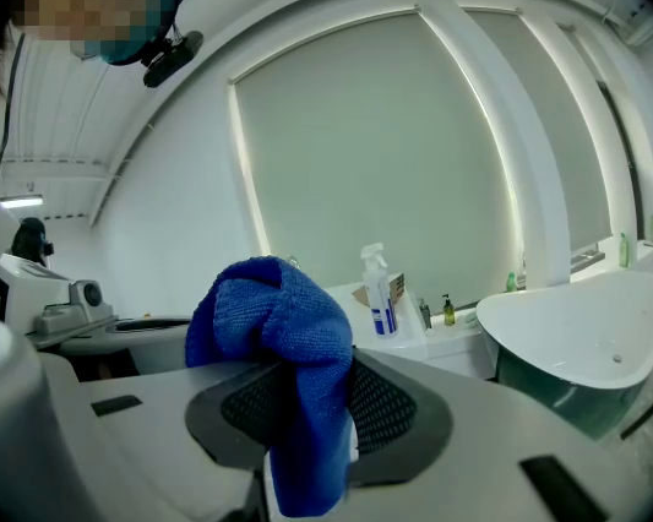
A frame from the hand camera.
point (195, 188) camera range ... 1.171 metres
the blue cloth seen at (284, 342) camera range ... 0.073 metres
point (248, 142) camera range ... 1.150 metres
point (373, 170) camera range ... 0.988 metres
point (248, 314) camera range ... 0.074 metres
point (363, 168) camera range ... 0.998 metres
